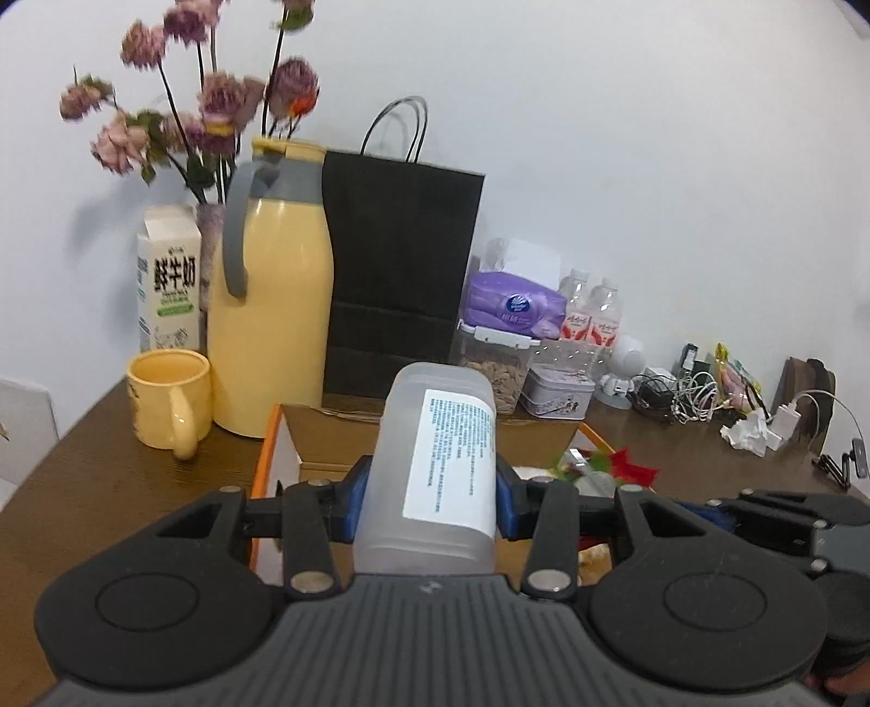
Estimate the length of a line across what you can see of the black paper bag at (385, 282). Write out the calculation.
Real size ~ 32.5 cm
Edges: (367, 398), (405, 161)
Apparent size = sqrt((405 - 367)**2 + (398 - 161)**2) = 240 px
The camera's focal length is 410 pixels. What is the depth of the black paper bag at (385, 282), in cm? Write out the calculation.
Distance = focal length * real size / apparent size = 410 * 32.5 / 240 = 55.5 cm
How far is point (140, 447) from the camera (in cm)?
33.5
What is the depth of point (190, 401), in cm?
34.6
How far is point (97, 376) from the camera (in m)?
0.588
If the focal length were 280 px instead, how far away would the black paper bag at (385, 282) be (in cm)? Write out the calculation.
Distance = focal length * real size / apparent size = 280 * 32.5 / 240 = 37.9 cm
